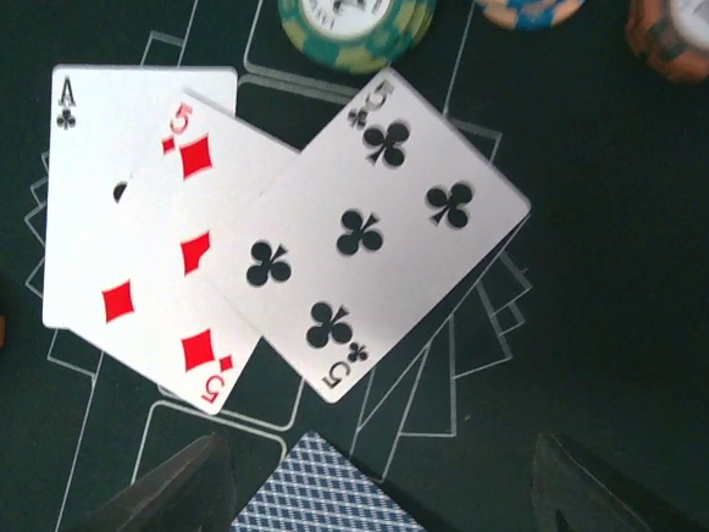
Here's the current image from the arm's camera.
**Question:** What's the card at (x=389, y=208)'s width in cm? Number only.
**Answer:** 8.5

